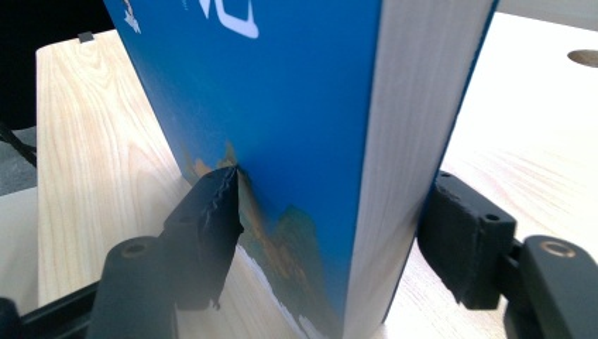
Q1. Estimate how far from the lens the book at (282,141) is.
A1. ~68mm

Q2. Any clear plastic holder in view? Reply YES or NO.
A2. NO

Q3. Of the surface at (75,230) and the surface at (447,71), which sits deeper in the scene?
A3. The surface at (75,230)

